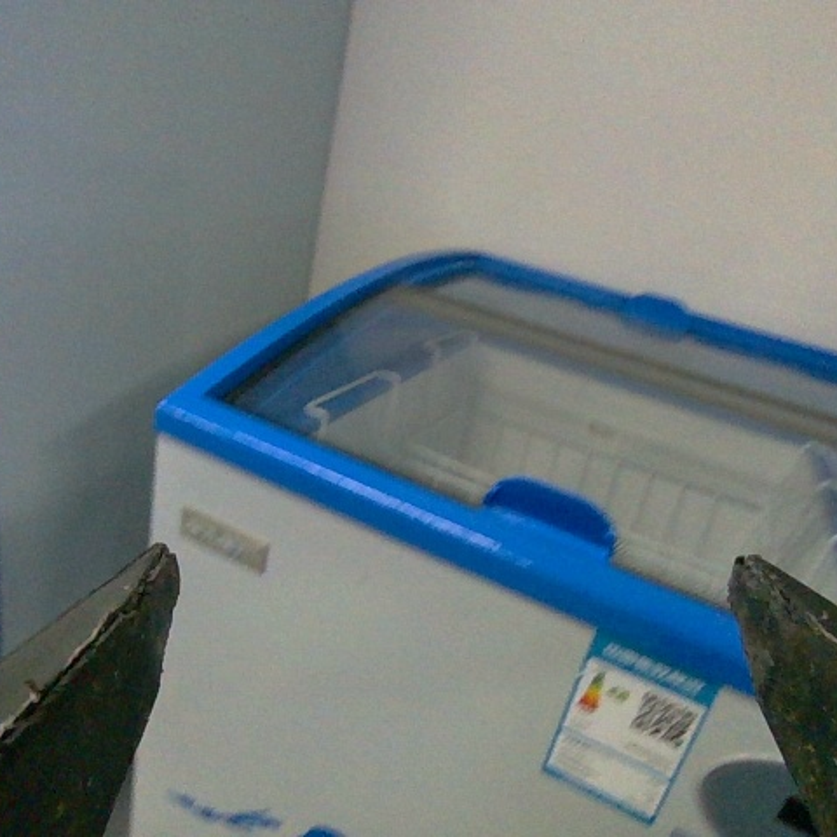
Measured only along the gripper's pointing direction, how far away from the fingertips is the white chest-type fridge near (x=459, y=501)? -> 25.7 cm
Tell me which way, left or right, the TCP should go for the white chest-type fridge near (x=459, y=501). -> right
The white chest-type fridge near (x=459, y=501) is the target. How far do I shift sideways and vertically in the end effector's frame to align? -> right 3.1 cm, down 17.3 cm
